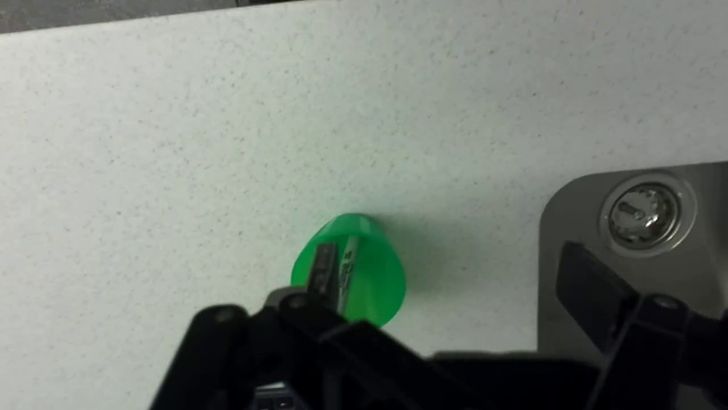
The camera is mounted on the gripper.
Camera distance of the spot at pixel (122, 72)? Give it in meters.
0.32 m
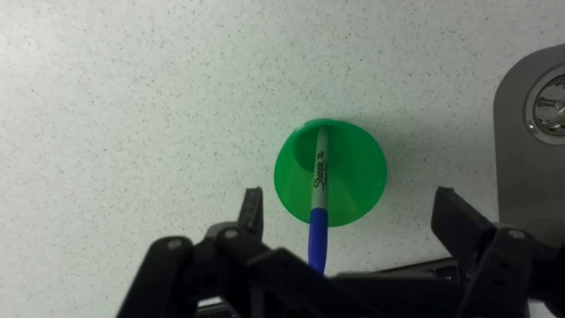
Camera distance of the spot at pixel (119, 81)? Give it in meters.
0.28 m
